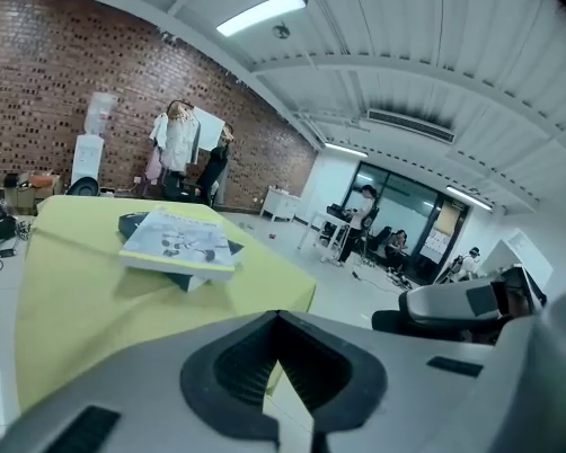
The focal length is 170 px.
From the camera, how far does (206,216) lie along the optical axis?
0.632 metres

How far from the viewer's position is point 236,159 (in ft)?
10.354

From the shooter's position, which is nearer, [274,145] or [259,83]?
[259,83]

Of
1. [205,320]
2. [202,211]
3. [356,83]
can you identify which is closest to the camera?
[205,320]

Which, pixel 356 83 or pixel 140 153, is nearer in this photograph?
pixel 140 153

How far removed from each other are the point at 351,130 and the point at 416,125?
6.849 ft

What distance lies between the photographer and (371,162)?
16.121 feet

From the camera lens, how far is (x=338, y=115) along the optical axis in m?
3.106

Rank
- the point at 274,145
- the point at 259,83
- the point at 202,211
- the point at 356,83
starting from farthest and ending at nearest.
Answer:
the point at 274,145, the point at 259,83, the point at 356,83, the point at 202,211

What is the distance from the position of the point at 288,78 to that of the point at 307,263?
3.347 m

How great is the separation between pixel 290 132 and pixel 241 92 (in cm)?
177.5

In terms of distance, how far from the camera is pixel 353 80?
2116mm

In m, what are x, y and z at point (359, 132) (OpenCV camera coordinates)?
(1.951, -2.391, 3.852)

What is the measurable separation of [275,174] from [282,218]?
1.182 m

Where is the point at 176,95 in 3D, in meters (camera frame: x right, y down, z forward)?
(-1.468, -1.872, 1.787)

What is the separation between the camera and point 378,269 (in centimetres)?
378.0

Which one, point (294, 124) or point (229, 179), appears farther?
point (294, 124)

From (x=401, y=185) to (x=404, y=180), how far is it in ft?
0.534

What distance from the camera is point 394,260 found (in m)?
4.331

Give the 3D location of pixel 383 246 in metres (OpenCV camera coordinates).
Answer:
(2.924, 0.560, 4.547)

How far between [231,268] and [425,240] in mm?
5706

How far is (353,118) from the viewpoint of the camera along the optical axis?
2.896 meters

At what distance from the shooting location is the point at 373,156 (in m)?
4.611
